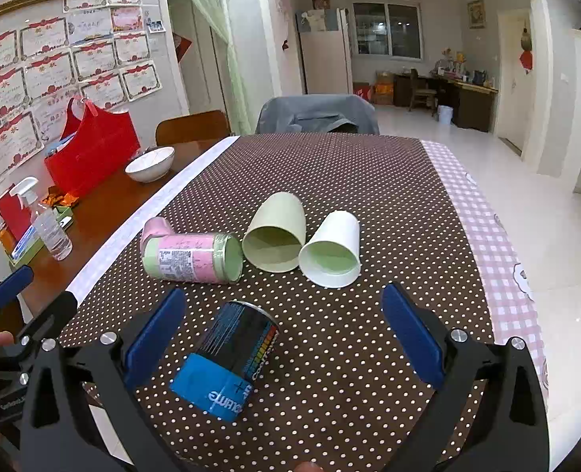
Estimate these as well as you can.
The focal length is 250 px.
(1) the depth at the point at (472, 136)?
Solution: 248.0 cm
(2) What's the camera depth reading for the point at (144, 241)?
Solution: 30.6 cm
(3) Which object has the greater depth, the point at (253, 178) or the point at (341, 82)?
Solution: the point at (341, 82)
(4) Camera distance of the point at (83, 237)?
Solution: 42.8 cm
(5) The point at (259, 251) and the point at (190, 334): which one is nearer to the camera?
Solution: the point at (190, 334)
